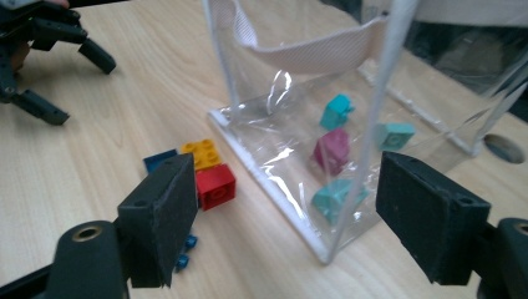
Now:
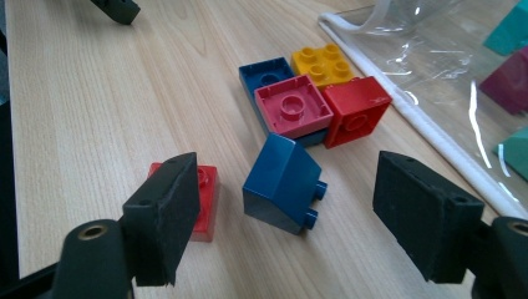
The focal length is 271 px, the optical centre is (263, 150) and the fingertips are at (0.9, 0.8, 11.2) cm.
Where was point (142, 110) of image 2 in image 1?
[70, 194]
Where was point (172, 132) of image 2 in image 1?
[93, 210]
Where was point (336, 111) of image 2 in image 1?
[199, 189]
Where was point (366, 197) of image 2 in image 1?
[226, 242]
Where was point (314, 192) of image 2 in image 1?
[185, 244]
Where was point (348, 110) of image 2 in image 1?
[207, 188]
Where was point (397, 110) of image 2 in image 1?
[254, 179]
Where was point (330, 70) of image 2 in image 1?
[205, 157]
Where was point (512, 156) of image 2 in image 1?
[319, 205]
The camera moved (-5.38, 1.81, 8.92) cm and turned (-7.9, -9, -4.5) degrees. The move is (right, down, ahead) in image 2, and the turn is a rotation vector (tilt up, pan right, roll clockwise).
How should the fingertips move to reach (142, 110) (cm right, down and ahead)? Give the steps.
Same point in image 1: (70, 194)
Lens distortion: small
Corrected for the turn = (70, 194) rotated by (7.9, 9, 4.5) degrees = (128, 142)
Disparity in y = 142 - 110 = 32 px
Pixels from centre = 142 - 150 = -8 px
Depth = (focal length · move down - pixels from centre · move ahead) / disparity = (271 · 1.81 - (-8) · 8.92) / 32 = (490.51 - (-71.36)) / 32 = 561.87 / 32 = 17.6 cm
Right of the camera = (x - centre x) · depth / focal length = (142 - 263) · 17.6 / 271 = -7.9 cm
Down from the camera = (y - centre y) · depth / focal length = (110 - 150) · 17.6 / 271 = -2.6 cm
Offset = (right, down, depth) - fingertips = (-7.9, -2.6, 17.6) - (0.9, 0.8, 11.2) = (-8.8, -3.4, 6.4) cm
Would the fingertips close on that exact spot? no
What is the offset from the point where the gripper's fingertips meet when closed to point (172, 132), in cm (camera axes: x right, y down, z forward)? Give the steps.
Same point in image 1: (93, 210)
Lens distortion: small
Corrected for the turn = (93, 210) rotated by (7.9, 9, 4.5) degrees = (147, 158)
Disparity in y = 158 - 132 = 26 px
Pixels from centre = 158 - 150 = 8 px
Depth = (focal length · move down - pixels from centre · move ahead) / disparity = (271 · 1.81 - 8 · 8.92) / 26 = (490.51 - 71.36) / 26 = 419.15 / 26 = 16.1 cm
Right of the camera = (x - centre x) · depth / focal length = (172 - 263) · 16.1 / 271 = -5.4 cm
Down from the camera = (y - centre y) · depth / focal length = (132 - 150) · 16.1 / 271 = -1.1 cm
Offset = (right, down, depth) - fingertips = (-5.4, -1.1, 16.1) - (0.9, 0.8, 11.2) = (-6.3, -1.9, 4.9) cm
Would the fingertips close on that exact spot? no
